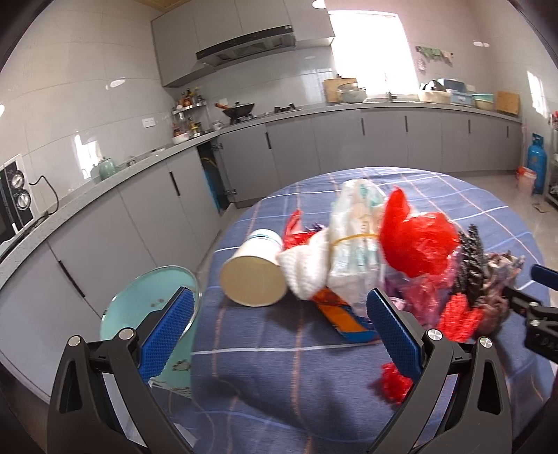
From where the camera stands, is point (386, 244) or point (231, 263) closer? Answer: Point (386, 244).
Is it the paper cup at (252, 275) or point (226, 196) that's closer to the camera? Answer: The paper cup at (252, 275).
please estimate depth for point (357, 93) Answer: Roughly 148.2 cm.
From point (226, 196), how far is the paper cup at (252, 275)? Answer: Roughly 190.7 cm.
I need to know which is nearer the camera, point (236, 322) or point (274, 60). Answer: Point (236, 322).
